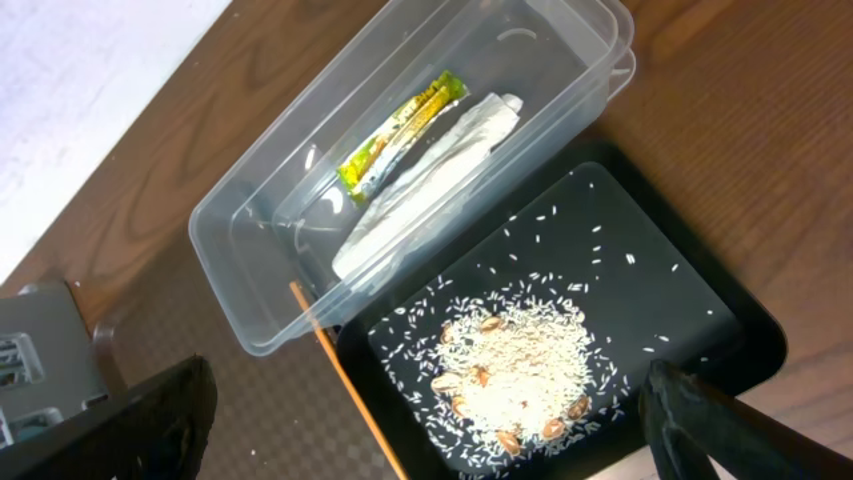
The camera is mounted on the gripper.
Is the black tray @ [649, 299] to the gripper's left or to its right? right
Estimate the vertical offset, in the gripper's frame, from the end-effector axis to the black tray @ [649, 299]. 0.097 meters down
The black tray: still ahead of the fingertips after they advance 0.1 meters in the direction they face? yes
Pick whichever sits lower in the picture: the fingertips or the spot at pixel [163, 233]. the fingertips
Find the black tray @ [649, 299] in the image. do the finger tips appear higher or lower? lower
